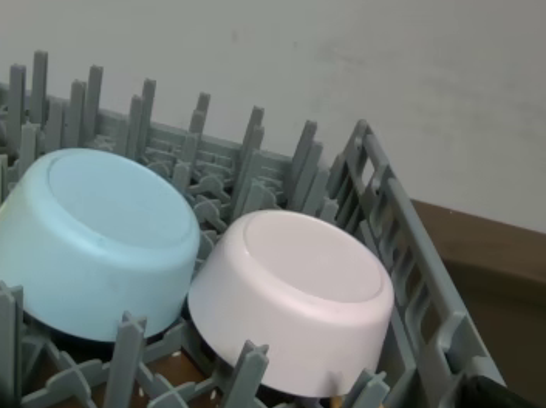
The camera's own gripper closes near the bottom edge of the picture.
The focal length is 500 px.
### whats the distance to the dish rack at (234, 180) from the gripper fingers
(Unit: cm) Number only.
42.7

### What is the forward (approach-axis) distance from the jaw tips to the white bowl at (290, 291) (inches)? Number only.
5.3

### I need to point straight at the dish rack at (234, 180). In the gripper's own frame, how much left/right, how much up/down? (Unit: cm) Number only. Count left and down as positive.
[-2.5, 11.0]

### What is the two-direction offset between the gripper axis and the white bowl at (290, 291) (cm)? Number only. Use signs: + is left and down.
[-3.9, 6.2]

